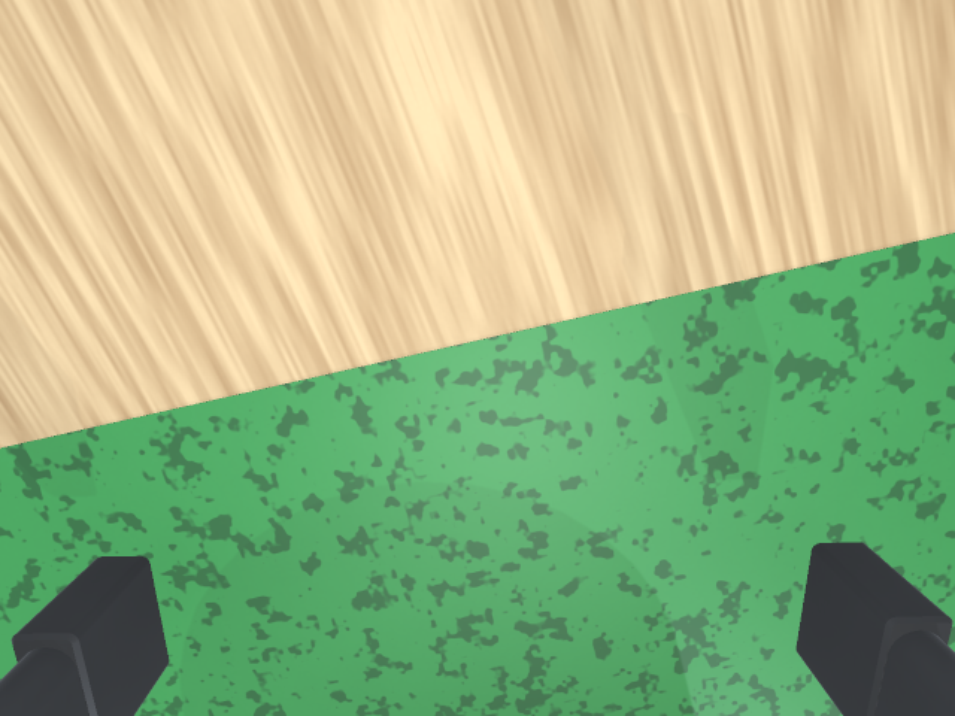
the spot at pixel (367, 72) depth along approach from the jaw tips: 0.010 metres.
the spot at pixel (12, 212) lateral side vs the fingertips: Left.
L/R offset from the fingertips to the spot at pixel (773, 158): Right 0.040 metres.
